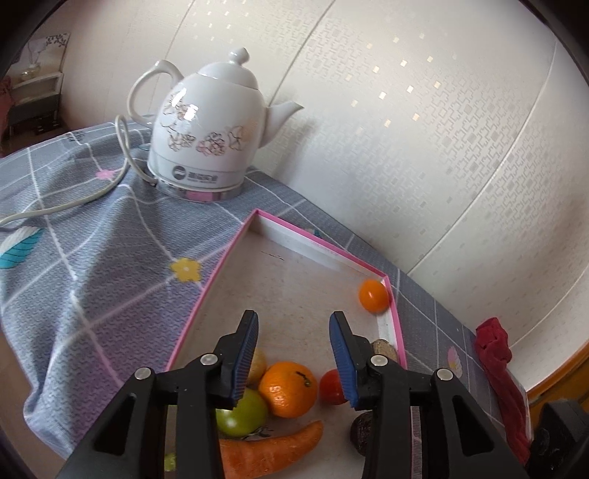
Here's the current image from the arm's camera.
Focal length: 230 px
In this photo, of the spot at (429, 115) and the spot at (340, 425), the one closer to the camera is the spot at (340, 425).
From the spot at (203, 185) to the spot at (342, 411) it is 282 millimetres.
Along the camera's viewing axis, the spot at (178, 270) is 178 millimetres out.
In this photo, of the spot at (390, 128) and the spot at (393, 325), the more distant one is the spot at (390, 128).
